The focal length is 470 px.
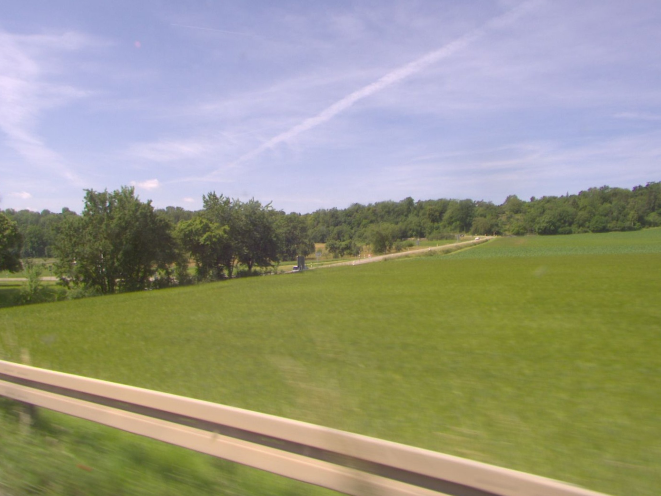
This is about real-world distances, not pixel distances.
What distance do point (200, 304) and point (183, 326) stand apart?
9495 millimetres

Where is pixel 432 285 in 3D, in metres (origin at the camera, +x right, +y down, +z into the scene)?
(7.56, 2.76, 35.82)

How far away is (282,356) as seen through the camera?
12926mm

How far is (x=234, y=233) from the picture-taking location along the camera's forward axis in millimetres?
55466

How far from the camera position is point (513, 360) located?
12.5 m

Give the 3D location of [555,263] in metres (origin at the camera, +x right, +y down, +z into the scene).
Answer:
(28.14, 1.97, 62.06)

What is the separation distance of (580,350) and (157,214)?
40.3 m

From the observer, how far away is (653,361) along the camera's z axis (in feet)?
39.1

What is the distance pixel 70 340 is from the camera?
642 inches

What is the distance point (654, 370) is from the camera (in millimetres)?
11234

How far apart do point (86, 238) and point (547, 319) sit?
1446 inches

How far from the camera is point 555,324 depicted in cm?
1842

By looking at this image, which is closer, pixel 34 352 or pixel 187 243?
pixel 34 352

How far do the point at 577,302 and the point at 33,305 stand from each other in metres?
31.2

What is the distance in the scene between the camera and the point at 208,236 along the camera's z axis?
165 ft

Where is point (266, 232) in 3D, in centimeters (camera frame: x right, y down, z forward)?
(-820, -187, 5904)

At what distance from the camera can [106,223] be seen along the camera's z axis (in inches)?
1536

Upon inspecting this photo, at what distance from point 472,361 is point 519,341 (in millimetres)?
3172

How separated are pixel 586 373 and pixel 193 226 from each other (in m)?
45.2

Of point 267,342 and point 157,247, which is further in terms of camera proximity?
point 157,247

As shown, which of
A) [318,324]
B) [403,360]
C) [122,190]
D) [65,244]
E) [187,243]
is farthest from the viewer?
[187,243]

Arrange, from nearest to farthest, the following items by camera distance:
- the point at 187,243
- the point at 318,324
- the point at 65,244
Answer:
the point at 318,324
the point at 65,244
the point at 187,243

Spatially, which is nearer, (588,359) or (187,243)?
(588,359)
